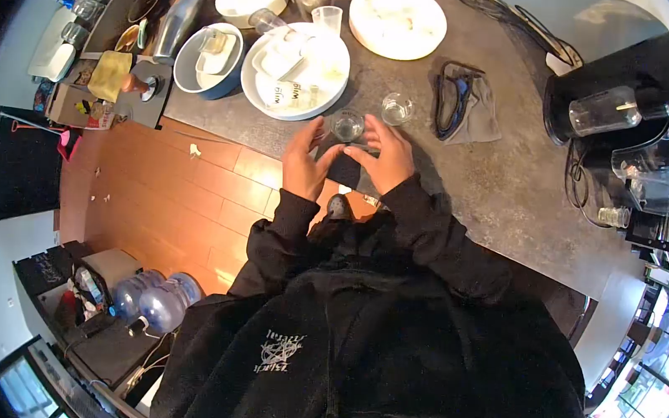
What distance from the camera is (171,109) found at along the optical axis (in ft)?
1.437

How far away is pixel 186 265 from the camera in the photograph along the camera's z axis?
4.389ft

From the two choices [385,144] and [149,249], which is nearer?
[385,144]

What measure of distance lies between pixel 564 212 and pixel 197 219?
1.545 metres

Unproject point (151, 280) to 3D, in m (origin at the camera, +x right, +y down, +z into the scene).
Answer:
(-1.115, 0.419, 1.214)

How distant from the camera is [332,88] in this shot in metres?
0.398

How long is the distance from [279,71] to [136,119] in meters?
0.381

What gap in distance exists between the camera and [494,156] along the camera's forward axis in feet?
1.394

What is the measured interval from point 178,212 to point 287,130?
1142 millimetres

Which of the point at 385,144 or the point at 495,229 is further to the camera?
the point at 495,229

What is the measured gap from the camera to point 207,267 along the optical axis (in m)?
1.336

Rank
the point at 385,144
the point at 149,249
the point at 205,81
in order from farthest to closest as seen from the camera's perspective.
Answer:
1. the point at 149,249
2. the point at 205,81
3. the point at 385,144

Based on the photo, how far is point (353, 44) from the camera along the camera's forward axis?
1.359 ft

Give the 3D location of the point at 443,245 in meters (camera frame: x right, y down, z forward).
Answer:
(0.141, 0.047, 0.312)

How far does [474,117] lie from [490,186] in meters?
0.138

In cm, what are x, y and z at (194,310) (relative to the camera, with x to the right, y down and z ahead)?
(-18.9, 13.2, 28.4)

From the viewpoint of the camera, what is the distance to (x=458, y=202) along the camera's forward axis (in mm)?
439

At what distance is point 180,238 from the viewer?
1.271 m

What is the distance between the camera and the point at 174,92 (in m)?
0.427

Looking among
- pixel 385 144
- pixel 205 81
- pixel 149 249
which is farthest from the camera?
pixel 149 249

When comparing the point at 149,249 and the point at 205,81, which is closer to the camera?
the point at 205,81

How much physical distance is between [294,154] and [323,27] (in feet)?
0.763

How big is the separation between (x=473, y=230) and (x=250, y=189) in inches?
46.15
